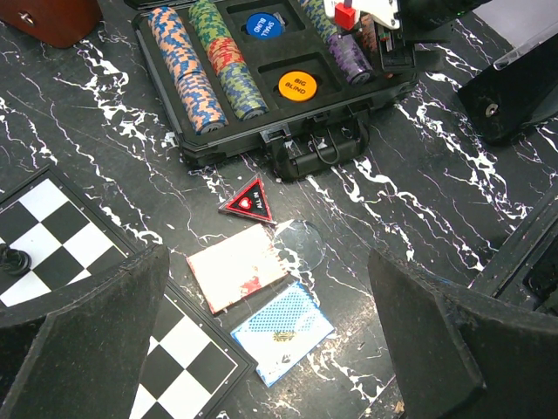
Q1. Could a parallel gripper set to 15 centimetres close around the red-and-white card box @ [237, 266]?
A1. yes

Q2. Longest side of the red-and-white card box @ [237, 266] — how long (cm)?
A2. 9 centimetres.

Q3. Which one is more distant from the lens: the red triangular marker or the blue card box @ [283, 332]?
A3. The red triangular marker.

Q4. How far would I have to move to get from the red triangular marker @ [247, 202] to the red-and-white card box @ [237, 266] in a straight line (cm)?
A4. About 8 centimetres.

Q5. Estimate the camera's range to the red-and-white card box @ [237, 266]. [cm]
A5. Roughly 37 centimetres from the viewpoint.

